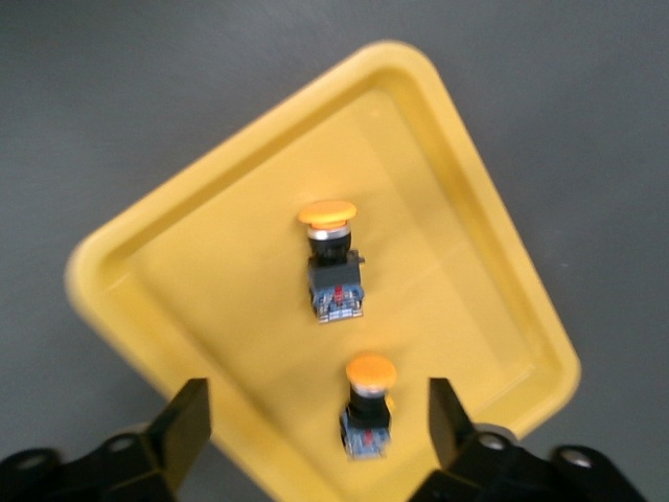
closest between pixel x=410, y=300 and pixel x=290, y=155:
Pixel x=290, y=155
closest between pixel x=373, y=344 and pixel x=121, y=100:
Pixel x=121, y=100
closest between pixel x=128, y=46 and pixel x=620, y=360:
Pixel x=128, y=46
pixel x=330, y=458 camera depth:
352 millimetres
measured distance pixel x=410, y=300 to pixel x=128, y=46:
263 millimetres
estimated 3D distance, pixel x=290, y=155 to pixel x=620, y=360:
374 millimetres
